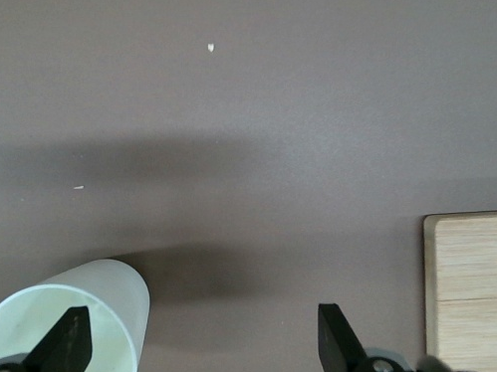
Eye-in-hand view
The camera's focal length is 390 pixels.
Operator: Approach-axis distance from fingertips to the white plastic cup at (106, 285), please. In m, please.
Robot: Estimated 0.032 m.
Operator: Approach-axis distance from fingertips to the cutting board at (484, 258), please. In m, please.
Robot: Estimated 0.076 m.
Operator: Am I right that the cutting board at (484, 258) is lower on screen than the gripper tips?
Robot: No.
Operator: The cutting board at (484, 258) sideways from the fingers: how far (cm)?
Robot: Should be 17.3 cm right.
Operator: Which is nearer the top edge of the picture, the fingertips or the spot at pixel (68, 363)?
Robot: The fingertips are nearer the top of the picture than the spot at pixel (68, 363).
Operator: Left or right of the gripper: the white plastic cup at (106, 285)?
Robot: That's left.
